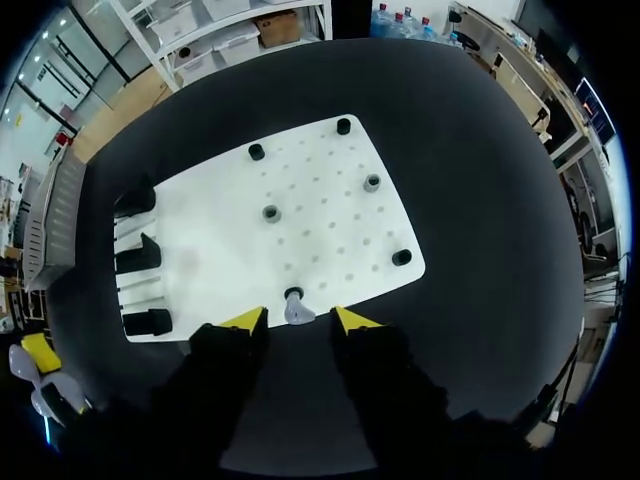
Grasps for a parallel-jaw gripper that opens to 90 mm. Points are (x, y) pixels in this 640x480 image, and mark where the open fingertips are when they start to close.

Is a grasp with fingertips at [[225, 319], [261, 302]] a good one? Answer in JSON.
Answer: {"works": false, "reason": "misses"}

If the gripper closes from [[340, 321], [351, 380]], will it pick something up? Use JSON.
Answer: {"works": false, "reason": "misses"}

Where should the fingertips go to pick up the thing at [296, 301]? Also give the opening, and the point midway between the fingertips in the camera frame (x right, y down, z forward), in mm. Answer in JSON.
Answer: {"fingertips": [[276, 318], [321, 288]], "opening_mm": 38, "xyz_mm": [-6, 48, 138]}

